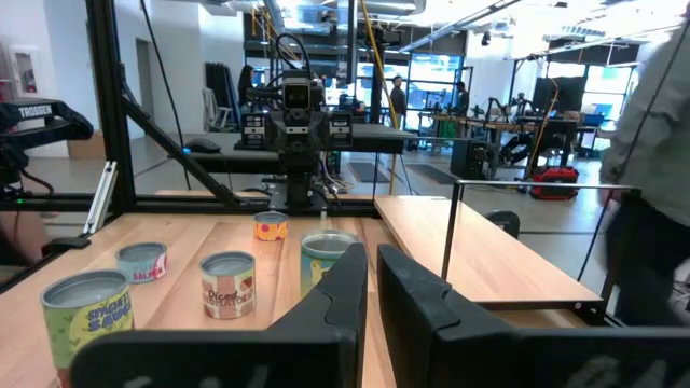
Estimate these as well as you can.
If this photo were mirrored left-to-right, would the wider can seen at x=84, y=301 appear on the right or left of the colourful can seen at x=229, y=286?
right
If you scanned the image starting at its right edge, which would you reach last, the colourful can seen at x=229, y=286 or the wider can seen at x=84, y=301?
the wider can
